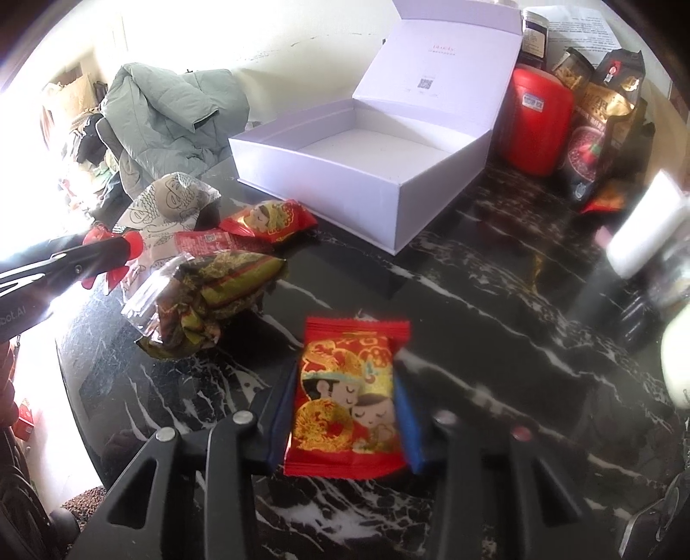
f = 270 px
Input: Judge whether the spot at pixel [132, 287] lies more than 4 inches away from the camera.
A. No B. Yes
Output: B
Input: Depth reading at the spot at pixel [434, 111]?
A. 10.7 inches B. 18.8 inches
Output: A
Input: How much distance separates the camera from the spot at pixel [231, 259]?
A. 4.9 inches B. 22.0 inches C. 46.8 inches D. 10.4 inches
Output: A
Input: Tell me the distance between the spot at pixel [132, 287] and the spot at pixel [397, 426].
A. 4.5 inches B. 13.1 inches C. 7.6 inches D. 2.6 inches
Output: C
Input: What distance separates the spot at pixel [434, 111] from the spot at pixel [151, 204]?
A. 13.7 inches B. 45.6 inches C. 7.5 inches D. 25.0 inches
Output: A
